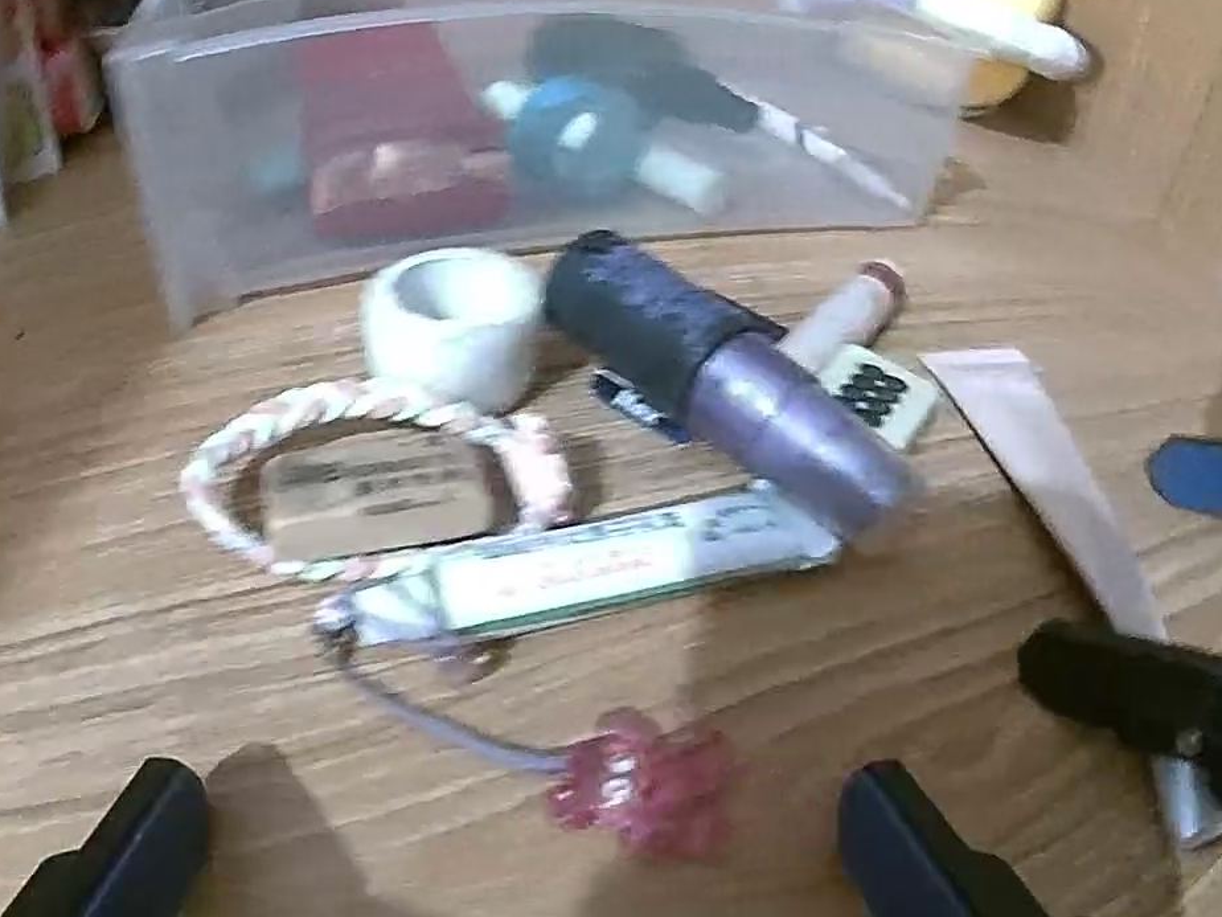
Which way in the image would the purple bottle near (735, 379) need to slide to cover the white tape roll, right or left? left
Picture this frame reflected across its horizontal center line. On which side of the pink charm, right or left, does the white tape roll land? left
